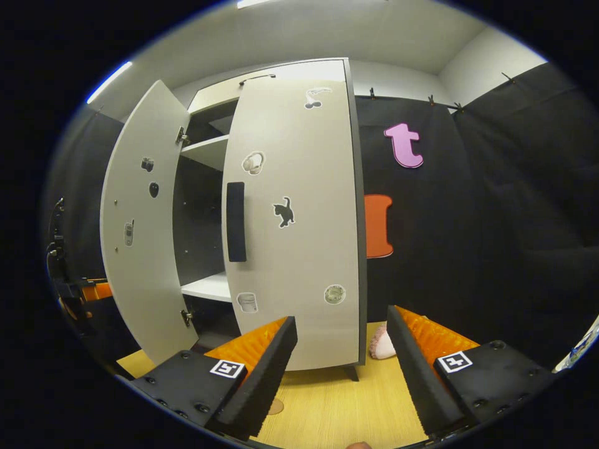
Prompt: What is the direct line distance between point (180, 219) and the black cat located at (284, 212) (inches)? Round it. Use a full sentence.
Response: Point (180, 219) and the black cat located at (284, 212) are 14 in apart.

Prompt: depth from camera for point (187, 227)
Give it in inches. Round it. Use a full sentence.
Response: The z-distance from the camera to point (187, 227) is 21 in.

Prompt: So how far is point (374, 368) from point (187, 227) (inches)? Round it. Use a full sentence.
Response: The distance separating point (374, 368) and point (187, 227) is roughly 30 in.

Prompt: From the camera's point of view, is the black cat located at (284, 212) more than 37 in away?
Response: no

Prompt: Which would the camera see as farther away: point (197, 224) or point (243, 128)? Use a full sentence.
Response: Of point (197, 224) and point (243, 128), the one sitting further away is point (197, 224).

Prompt: Point (374, 368) vs point (448, 112): is the first one nearer the camera?
Response: yes

Prompt: How much farther away does point (180, 219) sit than point (248, 171) (inches)? Round it. Use a full sentence.
Response: The depth offset of point (180, 219) relative to point (248, 171) is 5 in.

